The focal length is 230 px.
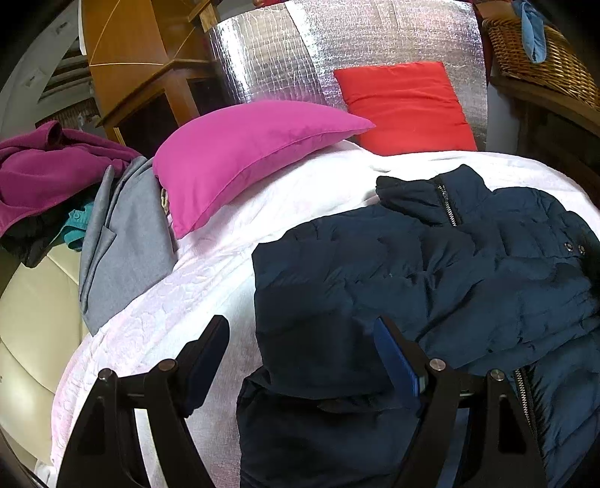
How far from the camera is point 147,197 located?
0.40 metres

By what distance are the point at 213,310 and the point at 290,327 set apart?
0.14 meters

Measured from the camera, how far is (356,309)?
160 millimetres

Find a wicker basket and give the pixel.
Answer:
(566, 67)

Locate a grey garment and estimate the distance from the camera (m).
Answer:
[124,244], 0.361 m

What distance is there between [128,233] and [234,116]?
0.31 metres

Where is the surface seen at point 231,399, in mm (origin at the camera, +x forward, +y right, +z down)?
(178, -63, 131)

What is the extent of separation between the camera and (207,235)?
16.13 inches

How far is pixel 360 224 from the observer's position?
284 millimetres

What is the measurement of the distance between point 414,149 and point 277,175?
38.3cm

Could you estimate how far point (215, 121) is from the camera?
34.0cm

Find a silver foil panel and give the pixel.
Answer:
(270, 56)

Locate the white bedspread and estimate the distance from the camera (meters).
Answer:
(293, 195), 0.388 meters

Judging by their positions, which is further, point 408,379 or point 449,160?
point 449,160

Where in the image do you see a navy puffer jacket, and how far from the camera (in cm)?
(431, 270), 16.5 cm

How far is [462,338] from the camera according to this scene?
11.2 centimetres

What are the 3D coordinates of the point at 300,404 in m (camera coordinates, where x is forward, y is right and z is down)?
(0.151, 0.000, 0.112)

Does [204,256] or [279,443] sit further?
[204,256]

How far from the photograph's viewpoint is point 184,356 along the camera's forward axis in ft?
0.25

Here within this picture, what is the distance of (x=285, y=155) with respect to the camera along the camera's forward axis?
34.5 centimetres

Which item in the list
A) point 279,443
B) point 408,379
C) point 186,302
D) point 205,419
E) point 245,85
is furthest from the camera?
point 245,85

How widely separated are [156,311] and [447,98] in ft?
3.02

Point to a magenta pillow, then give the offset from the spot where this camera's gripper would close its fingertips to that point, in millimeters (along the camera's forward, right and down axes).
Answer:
[240, 158], offset (173, -86, -177)
